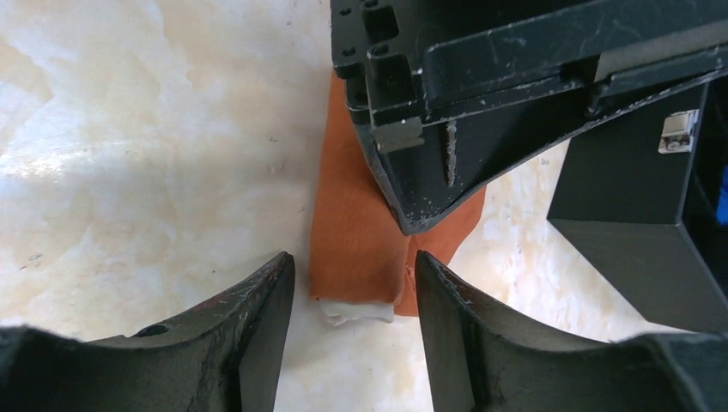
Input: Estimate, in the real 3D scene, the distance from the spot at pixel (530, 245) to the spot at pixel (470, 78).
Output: 21.9 centimetres
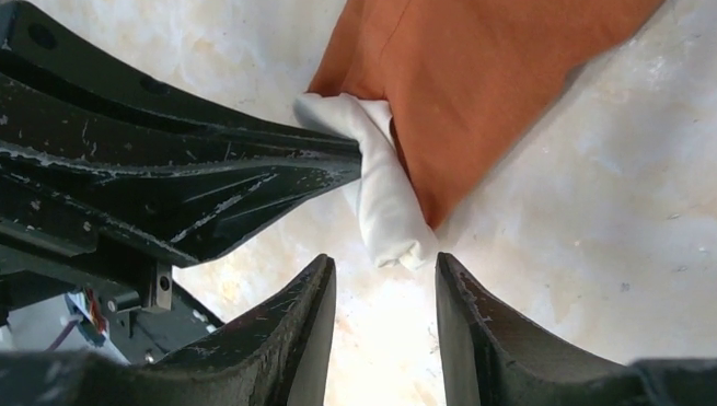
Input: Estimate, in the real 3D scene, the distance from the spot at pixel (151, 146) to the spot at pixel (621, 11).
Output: 14.9 centimetres
